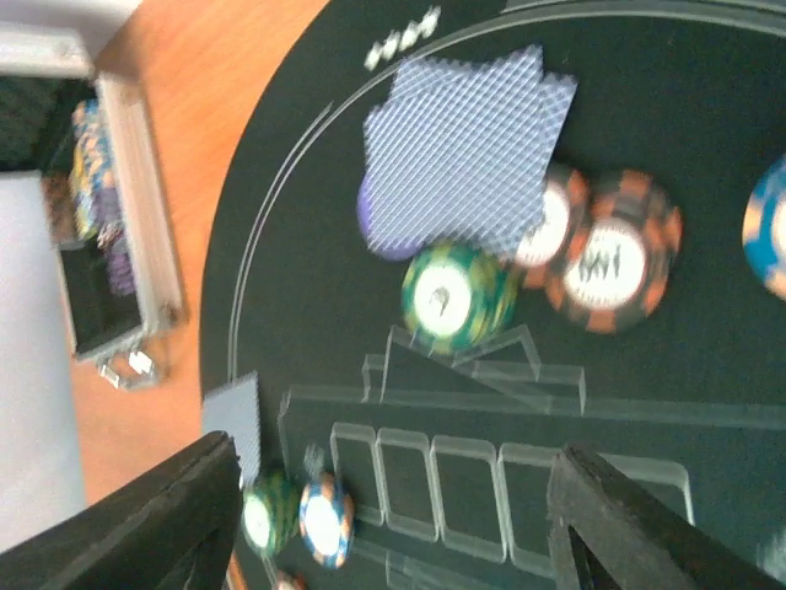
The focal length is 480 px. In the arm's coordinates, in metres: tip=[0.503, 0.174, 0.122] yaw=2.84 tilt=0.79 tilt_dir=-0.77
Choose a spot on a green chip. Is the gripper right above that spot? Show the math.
Green chip: pixel (272, 500)
Spot straight below the gripper: (398, 464)
Error right in the picture ≈ -0.179 m
Error up in the picture ≈ -0.115 m
Picture right, in the arm's axes = (cos(yaw), sin(yaw)) = (cos(2.84), sin(2.84)) = (-0.955, 0.297)
Picture up, in the arm's axes = (-sin(yaw), cos(yaw)) = (-0.297, -0.955)
Move = error right × picture right + error up × picture up = -0.179 × (-0.955, 0.297) + (-0.115) × (-0.297, -0.955) = (0.205, 0.057) m
Goal = tip + move = (0.503, 0.174) + (0.205, 0.057) = (0.708, 0.231) m
Distance to move = √(0.205² + 0.057²) = 0.213 m
Lined up (within 0.02 m)? 0.213 ≥ 0.02, so no
